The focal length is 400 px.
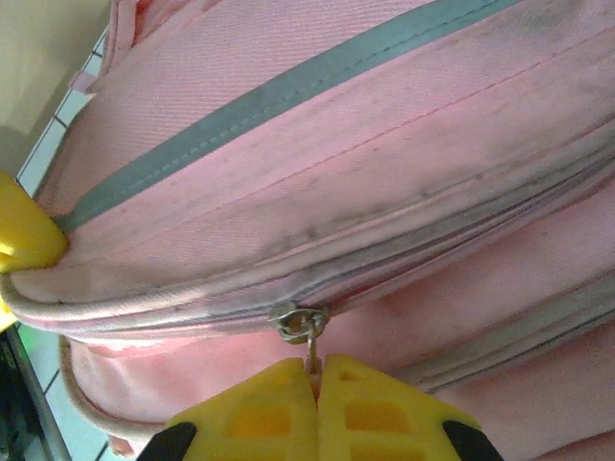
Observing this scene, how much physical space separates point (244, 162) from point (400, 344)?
0.065 metres

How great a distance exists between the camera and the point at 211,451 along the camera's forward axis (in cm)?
5.7

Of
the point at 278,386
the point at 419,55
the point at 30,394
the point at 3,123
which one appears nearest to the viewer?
the point at 278,386

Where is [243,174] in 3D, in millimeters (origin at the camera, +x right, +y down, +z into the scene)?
(-18, -16, 112)

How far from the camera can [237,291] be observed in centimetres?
9.2

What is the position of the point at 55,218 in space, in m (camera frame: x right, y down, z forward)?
(-0.100, -0.005, 0.155)

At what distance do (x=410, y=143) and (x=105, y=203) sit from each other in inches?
4.33

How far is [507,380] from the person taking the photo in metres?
0.084

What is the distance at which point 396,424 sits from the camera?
68 mm

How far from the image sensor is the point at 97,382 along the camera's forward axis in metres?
0.132

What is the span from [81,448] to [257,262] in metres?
0.316

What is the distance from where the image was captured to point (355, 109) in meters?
0.101

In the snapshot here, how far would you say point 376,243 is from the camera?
86 millimetres

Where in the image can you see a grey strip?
[288,91]

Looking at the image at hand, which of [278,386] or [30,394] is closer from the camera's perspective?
[278,386]

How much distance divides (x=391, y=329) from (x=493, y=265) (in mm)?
27

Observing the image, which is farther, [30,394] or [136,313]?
[30,394]

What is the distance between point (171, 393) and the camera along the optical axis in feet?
0.392
